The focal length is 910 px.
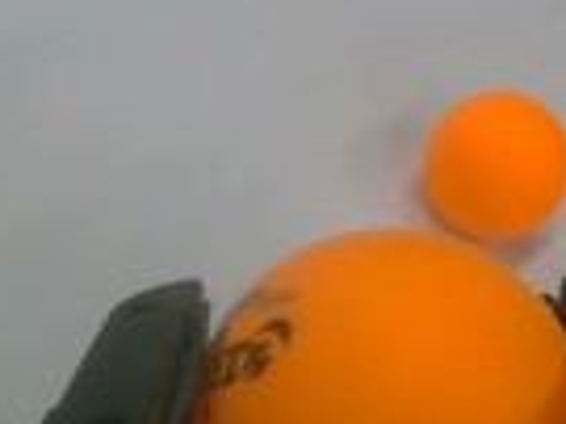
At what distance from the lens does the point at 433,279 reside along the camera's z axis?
7.4 cm

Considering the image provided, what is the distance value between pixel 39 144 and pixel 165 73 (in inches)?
1.76

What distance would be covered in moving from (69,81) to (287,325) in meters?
0.20

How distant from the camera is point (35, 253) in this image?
0.729 feet

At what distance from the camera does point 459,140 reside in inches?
9.40

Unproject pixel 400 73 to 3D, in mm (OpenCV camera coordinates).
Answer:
(37, -43, 291)

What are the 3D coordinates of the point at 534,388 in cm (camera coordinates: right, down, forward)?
(2.0, 1.4, 7.1)

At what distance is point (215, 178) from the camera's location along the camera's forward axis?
249 mm

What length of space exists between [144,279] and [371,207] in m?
0.07

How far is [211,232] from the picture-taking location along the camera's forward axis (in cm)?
23.9

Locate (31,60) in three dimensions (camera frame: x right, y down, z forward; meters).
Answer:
(-0.069, -0.041, 0.255)

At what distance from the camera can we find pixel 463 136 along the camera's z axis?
0.24 m

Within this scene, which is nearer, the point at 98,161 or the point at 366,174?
the point at 98,161

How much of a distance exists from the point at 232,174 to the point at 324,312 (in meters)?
0.18

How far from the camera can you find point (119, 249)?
0.23m

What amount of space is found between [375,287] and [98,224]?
16.8cm

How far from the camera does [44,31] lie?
0.861ft

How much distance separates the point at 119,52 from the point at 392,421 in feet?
0.71

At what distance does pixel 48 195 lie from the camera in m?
0.23
